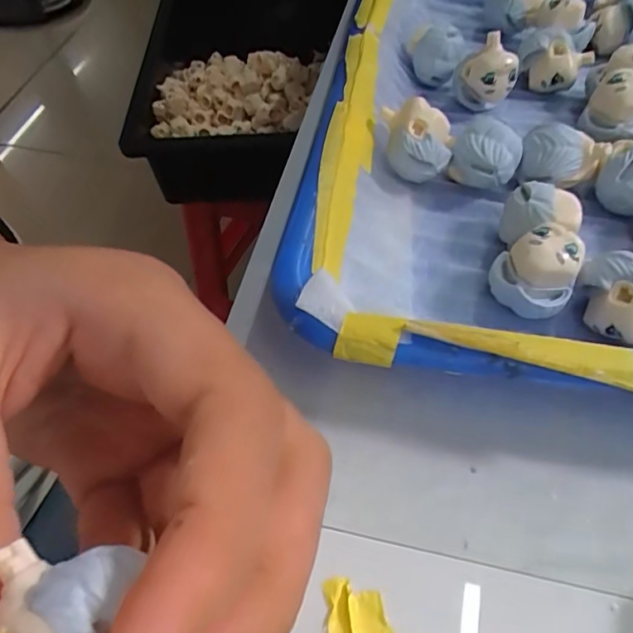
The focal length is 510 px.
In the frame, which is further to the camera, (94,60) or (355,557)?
(94,60)

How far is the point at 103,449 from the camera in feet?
0.38

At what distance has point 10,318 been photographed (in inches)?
3.92

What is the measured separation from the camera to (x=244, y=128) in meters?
0.50

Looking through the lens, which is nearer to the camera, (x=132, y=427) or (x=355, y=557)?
(x=132, y=427)

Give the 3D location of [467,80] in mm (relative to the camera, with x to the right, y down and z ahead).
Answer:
(63, -98, 212)

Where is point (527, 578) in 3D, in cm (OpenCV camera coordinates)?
(5.2, 6.5, 12.6)

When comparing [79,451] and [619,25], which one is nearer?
[79,451]

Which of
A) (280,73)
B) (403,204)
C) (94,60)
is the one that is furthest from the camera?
(94,60)

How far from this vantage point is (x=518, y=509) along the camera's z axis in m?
0.14

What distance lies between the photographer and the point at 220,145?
18.89 inches

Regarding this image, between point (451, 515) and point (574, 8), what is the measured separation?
22.4 cm

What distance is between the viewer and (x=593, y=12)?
0.23m

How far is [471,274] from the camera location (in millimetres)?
173

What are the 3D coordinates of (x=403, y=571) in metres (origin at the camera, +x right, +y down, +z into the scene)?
(0.022, 0.065, 0.129)

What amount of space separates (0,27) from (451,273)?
2.53m

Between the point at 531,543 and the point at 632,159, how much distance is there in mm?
129

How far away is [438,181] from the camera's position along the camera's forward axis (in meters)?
0.19

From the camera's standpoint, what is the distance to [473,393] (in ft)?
0.44

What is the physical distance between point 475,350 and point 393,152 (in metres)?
0.09

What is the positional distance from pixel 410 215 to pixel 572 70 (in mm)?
104

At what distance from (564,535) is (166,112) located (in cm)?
52.2

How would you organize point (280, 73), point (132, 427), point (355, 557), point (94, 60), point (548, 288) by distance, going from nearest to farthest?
point (132, 427)
point (355, 557)
point (548, 288)
point (280, 73)
point (94, 60)
